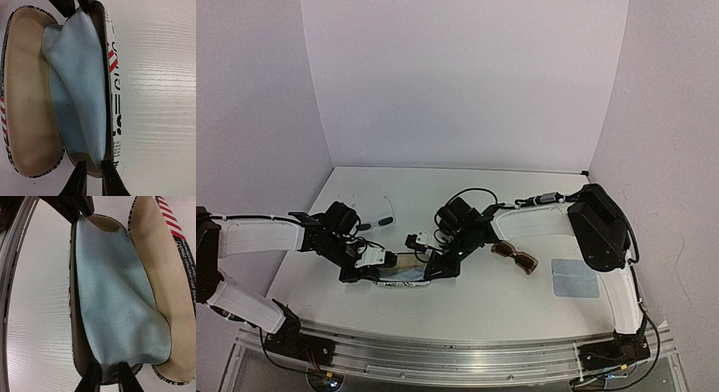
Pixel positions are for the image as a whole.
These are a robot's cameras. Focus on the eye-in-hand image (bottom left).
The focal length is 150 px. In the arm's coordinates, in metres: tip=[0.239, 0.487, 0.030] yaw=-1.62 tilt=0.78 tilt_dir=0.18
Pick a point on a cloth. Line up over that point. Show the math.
Cloth: pixel (118, 311)
Going straight down, the gripper lands at: (109, 368)
Offset right in the picture ≈ 0.008 m
Offset up in the picture ≈ 0.041 m
Picture right, in the arm's axes = (cos(yaw), sin(yaw)) = (cos(-1.62), sin(-1.62)) = (-0.049, -0.999)
Picture up, in the arm's axes = (-sin(yaw), cos(yaw)) = (0.999, -0.049)
Move = offset right · picture right + offset up · picture up = 0.008 · (-0.049, -0.999) + 0.041 · (0.999, -0.049) = (0.041, -0.010) m
New position = tip + move = (0.239, 0.487) + (0.041, -0.010) = (0.280, 0.477) m
Distance to move = √(0.041² + (-0.010)²) = 0.042 m
Lined up to begin with (within 0.02 m)? 0.042 ≥ 0.02, so no
